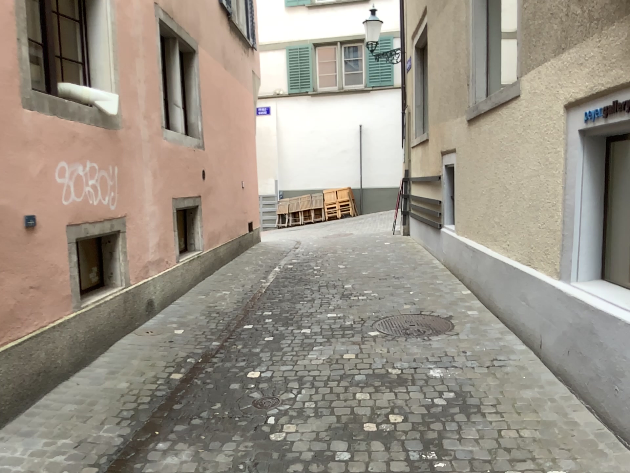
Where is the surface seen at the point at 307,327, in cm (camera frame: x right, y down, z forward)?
(-2, 86, 495)

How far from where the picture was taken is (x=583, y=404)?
121 inches

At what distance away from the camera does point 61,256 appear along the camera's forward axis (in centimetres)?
374

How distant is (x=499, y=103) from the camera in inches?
188

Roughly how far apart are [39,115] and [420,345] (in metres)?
3.32

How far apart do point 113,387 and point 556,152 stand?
349cm

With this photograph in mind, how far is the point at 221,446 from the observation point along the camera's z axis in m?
2.90

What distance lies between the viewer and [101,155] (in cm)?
438

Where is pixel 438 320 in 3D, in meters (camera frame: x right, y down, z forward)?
(1.20, 0.78, 4.87)

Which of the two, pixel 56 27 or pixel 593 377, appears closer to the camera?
pixel 593 377

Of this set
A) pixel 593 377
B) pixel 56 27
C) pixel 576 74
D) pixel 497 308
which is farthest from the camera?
pixel 497 308

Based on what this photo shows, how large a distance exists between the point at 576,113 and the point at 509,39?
157 centimetres

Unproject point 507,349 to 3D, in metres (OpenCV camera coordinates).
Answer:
(1.53, 0.87, 4.03)

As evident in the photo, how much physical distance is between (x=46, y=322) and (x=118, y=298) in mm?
967

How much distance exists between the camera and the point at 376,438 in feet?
9.44

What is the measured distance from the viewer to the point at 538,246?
395 cm

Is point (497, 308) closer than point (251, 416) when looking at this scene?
No

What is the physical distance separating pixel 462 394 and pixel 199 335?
8.30ft

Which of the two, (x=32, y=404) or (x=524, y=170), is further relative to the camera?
(x=524, y=170)

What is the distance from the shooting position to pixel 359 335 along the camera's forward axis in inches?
182

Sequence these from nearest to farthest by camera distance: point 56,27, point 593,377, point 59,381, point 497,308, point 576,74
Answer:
point 593,377, point 576,74, point 59,381, point 56,27, point 497,308

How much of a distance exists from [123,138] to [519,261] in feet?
12.2

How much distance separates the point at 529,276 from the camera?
4062mm
